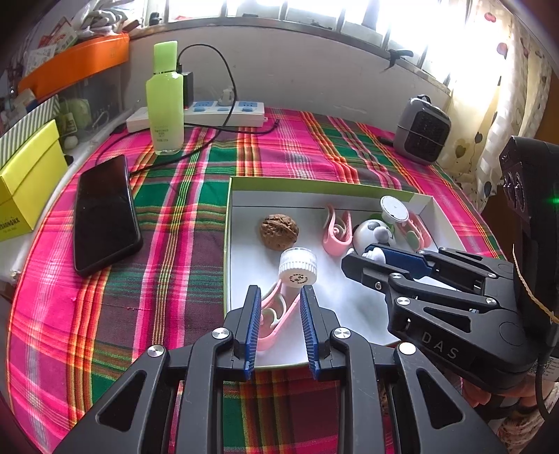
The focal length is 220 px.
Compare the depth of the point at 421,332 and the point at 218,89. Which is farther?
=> the point at 218,89
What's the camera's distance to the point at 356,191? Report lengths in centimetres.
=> approx. 20.1 centimetres
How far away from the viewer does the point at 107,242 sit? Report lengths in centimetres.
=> approx. 14.3 centimetres
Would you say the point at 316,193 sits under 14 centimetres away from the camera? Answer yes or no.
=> no
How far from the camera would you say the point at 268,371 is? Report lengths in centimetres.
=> approx. 11.7 centimetres
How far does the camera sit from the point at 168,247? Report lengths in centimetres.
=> approx. 16.4 centimetres
